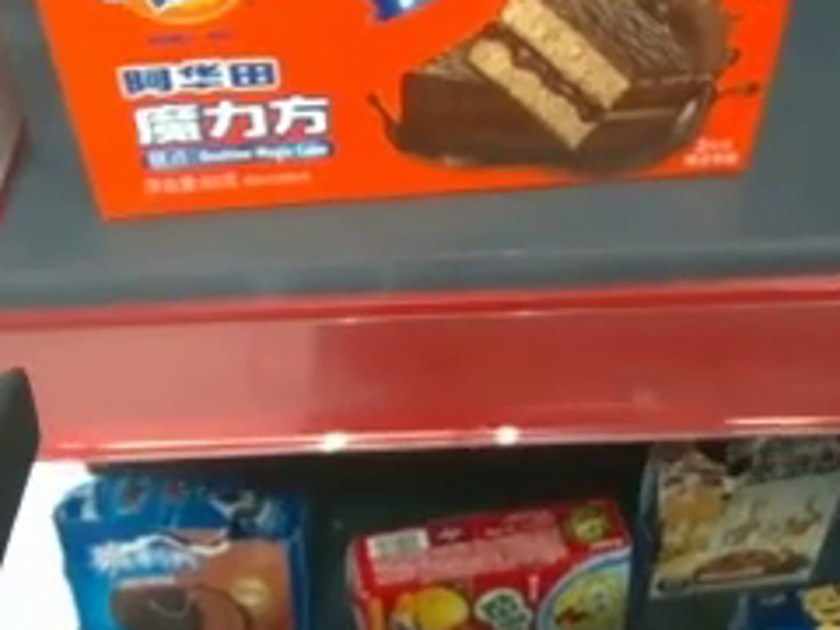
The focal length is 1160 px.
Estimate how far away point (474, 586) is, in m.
0.66
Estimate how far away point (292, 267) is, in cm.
29.1
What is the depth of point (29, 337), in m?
0.29
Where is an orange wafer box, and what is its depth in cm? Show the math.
Position in the image: (407, 19)
Opposite edges: (47, 29), (782, 29)
Apparent size = 782 - 47 = 735 px
Physical size ≈ 17.3 cm
Depth = focal length * physical size / apparent size = 1160 * 17.3 / 735 = 27.3 cm
